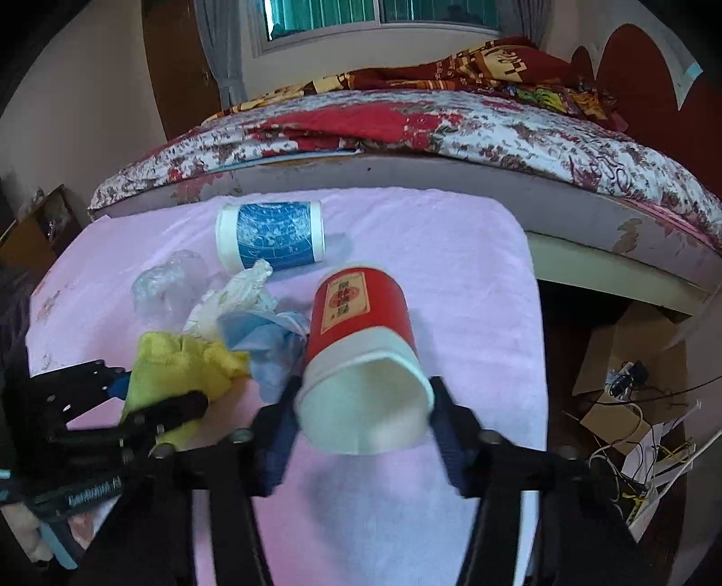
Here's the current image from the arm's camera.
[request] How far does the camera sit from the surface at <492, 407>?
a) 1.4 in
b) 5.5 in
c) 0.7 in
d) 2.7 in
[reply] b
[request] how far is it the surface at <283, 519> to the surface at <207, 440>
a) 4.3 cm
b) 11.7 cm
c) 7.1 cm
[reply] c
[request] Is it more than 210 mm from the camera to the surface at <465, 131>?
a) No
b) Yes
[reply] b
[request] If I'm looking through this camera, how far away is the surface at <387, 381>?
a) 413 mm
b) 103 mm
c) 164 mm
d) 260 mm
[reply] b
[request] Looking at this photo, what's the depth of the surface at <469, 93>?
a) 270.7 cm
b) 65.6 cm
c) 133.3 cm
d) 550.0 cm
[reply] b
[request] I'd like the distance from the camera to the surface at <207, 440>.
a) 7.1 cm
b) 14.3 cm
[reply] b
